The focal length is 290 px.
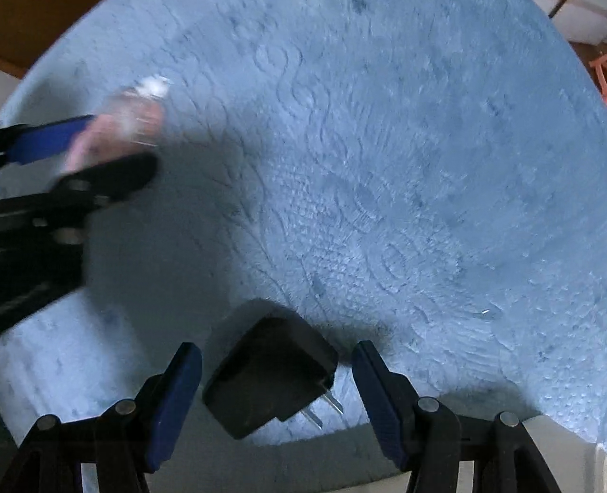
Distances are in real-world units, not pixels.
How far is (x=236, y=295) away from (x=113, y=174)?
7.4 centimetres

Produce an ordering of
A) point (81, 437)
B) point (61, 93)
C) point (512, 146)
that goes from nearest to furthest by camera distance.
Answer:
point (81, 437), point (512, 146), point (61, 93)

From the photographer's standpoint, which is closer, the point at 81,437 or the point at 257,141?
the point at 81,437

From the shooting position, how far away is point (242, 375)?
0.349 feet

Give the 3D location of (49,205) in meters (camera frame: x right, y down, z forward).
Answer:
(-0.080, -0.015, 0.068)

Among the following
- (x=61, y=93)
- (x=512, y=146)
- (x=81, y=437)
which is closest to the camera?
(x=81, y=437)

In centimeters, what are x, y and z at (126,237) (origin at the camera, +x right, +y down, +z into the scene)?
(-9.2, -0.6, 13.4)

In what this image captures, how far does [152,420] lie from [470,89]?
7.35 inches

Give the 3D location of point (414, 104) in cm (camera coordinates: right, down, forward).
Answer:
(5.2, -6.7, 11.9)

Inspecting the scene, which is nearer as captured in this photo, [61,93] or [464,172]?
[464,172]

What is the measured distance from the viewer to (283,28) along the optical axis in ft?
0.41

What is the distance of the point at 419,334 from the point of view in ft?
0.39

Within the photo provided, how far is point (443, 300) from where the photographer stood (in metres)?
0.12

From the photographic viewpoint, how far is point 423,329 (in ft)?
0.39

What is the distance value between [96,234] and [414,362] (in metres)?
0.18

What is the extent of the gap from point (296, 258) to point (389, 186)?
0.05 meters

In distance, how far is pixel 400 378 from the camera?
87 millimetres

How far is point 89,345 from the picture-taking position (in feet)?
0.45

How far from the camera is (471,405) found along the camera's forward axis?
0.376ft

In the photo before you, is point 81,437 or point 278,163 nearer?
point 81,437

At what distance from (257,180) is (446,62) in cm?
11.6

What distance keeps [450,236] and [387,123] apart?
0.186 feet

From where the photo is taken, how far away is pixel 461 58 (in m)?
0.12
